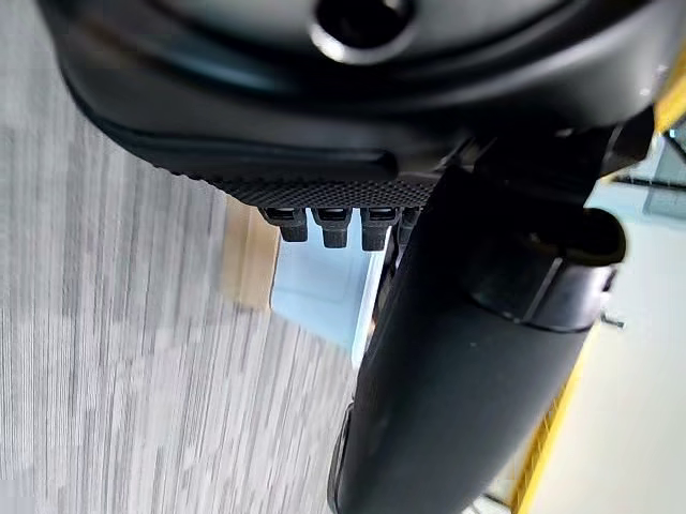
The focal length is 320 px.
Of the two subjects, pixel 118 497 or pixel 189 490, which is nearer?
pixel 118 497

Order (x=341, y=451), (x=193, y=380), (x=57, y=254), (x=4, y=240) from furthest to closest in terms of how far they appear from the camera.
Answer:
(x=193, y=380), (x=57, y=254), (x=4, y=240), (x=341, y=451)

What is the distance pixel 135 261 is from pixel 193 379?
40.6 centimetres

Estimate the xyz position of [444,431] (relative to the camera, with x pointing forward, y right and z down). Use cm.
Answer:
(6.7, 1.8, 3.4)

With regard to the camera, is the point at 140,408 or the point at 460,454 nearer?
the point at 460,454

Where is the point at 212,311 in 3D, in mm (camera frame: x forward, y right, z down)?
(931, -417, 119)

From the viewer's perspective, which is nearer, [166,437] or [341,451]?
[341,451]

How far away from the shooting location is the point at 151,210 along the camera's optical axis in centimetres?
70.5

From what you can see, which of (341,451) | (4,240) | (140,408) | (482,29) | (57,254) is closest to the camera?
(482,29)

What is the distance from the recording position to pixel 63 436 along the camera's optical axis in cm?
66.9

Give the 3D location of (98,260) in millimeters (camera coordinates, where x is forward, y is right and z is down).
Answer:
(641, -514, -18)

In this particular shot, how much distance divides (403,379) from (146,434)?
1041mm

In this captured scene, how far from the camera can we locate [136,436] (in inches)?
32.33

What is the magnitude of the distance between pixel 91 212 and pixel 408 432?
0.76 metres

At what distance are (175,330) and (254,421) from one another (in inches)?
23.93

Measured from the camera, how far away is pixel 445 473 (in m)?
0.07

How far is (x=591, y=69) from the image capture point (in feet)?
0.13

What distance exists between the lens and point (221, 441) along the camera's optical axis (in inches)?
43.76

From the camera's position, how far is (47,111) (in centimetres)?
51.2

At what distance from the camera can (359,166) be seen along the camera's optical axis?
6.1cm

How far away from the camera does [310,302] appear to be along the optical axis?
811mm

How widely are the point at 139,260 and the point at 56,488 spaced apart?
51.8 centimetres
